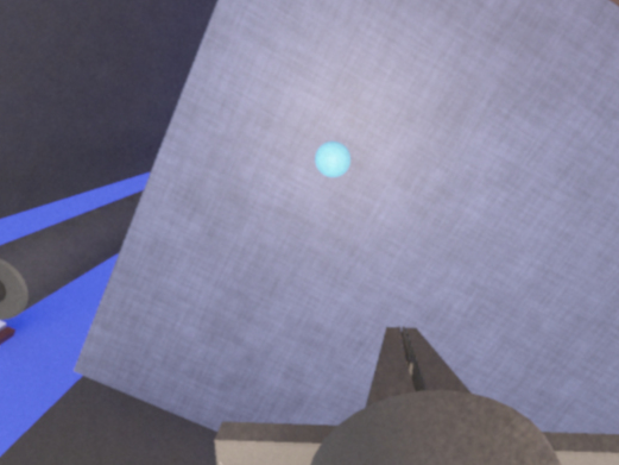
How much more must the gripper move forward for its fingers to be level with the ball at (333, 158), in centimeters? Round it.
28
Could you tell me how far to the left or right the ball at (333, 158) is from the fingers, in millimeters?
left by 40
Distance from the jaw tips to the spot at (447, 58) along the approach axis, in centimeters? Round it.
32
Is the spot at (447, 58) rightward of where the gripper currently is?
Yes.
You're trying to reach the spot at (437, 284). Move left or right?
right
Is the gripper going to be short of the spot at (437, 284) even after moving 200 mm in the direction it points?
Yes.
